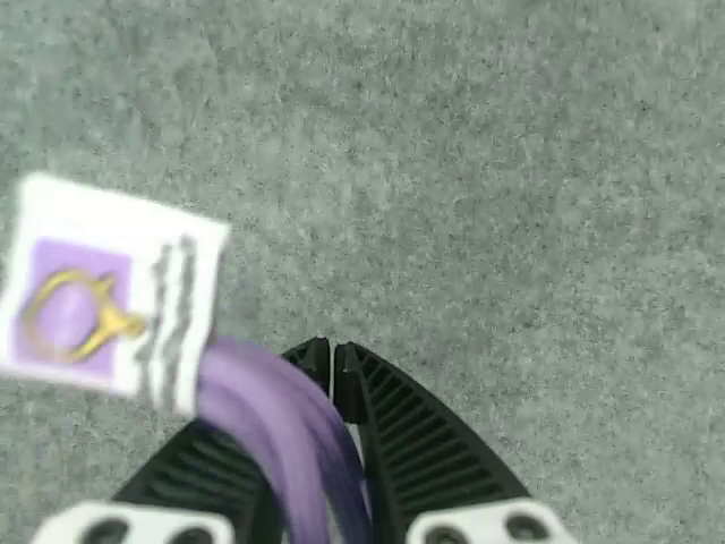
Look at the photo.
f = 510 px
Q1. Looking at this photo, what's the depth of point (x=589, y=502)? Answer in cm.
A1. 27.8 centimeters

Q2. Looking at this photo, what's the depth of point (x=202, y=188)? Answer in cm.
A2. 22.8 centimeters

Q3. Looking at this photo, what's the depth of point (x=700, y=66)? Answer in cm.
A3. 25.7 centimeters

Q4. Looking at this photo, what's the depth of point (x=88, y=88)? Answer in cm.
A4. 21.7 centimeters

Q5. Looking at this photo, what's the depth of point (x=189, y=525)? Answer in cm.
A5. 7.2 centimeters

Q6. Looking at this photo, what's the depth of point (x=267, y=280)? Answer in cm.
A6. 23.7 centimeters

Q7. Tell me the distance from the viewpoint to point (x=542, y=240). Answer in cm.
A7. 25.6 centimeters

